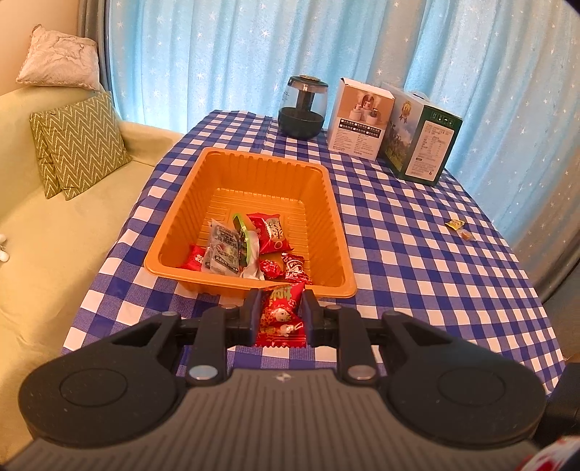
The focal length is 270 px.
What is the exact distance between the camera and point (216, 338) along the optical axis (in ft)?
0.250

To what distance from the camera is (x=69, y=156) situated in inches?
31.36

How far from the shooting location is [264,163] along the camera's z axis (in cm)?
44.7

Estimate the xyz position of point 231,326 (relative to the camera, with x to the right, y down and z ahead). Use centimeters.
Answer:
(-1.8, 3.6, 9.3)

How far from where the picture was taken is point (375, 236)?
44.2cm

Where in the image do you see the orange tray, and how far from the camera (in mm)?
(254, 174), 453 mm

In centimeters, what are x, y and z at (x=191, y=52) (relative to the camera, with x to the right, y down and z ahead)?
(-37.0, -71.5, 88.0)

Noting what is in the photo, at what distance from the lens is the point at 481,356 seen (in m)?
0.054

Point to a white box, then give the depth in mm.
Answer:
[361, 125], 633 mm

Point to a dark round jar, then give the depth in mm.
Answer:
(303,109), 667 mm

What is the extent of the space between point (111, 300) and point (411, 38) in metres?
0.966

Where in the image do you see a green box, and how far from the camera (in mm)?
(421,145), 569 mm

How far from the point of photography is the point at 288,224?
426 millimetres

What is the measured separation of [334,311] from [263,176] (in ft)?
1.245

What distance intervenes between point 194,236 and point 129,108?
4.019ft

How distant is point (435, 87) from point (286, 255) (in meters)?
0.807

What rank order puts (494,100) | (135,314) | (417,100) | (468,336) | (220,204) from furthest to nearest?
(494,100)
(417,100)
(220,204)
(468,336)
(135,314)

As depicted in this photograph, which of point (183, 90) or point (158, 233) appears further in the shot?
point (183, 90)

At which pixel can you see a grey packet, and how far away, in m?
(223,250), 0.314 m

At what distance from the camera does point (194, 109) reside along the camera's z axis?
41.65 inches

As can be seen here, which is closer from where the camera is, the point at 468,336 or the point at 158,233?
the point at 158,233

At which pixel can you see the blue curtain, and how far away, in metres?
(254, 54), 0.856 metres

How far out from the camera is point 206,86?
97.4 centimetres
